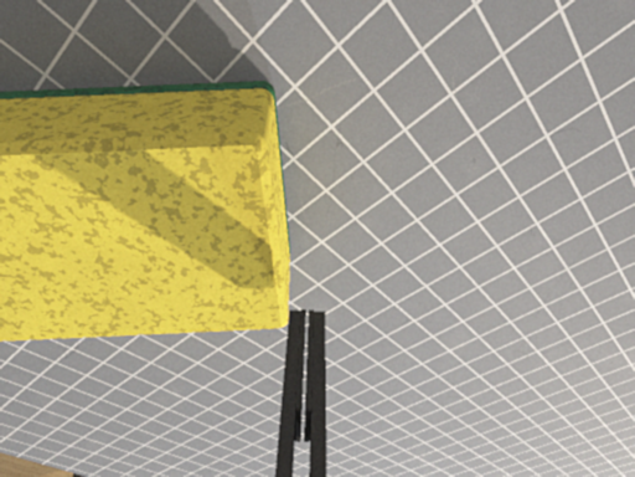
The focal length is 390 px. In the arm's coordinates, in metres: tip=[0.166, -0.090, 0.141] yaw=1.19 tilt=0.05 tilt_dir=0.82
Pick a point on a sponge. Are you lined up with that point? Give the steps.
Sponge: at (142, 211)
Going straight down, the gripper lands at: (305, 226)
Error right in the image ≈ -0.040 m
Error up in the image ≈ 0.032 m
Image right, in the arm's axes = (cos(yaw), sin(yaw)) = (cos(1.19), sin(1.19)) = (0.372, 0.928)
Image up, in the arm's axes = (-sin(yaw), cos(yaw)) = (-0.928, 0.372)
Move = error right · image right + error up · image up = -0.040 · (0.372, 0.928) + 0.032 · (-0.928, 0.372) = (-0.045, -0.025) m
New position = tip + move = (0.166, -0.090) + (-0.045, -0.025) = (0.121, -0.115) m
Length of the move = √((-0.045)² + (-0.025)²) = 0.051 m
Lined up (within 0.02 m)? 0.051 ≥ 0.02, so no
